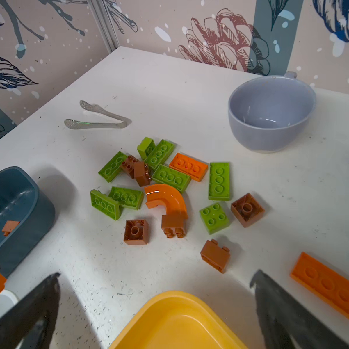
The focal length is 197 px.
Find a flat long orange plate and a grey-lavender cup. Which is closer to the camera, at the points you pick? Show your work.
Flat long orange plate: pixel (329, 287), depth ≈ 21.5 cm
Grey-lavender cup: pixel (270, 111), depth ≈ 34.8 cm
Depths: 21.5 < 34.8
Closer: flat long orange plate
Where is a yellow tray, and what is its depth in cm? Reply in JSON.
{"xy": [178, 317], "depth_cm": 24.0}
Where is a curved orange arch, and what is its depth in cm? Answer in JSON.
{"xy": [167, 198], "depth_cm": 32.9}
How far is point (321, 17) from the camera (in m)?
0.338
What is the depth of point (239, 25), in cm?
43.6
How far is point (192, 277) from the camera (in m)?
0.265
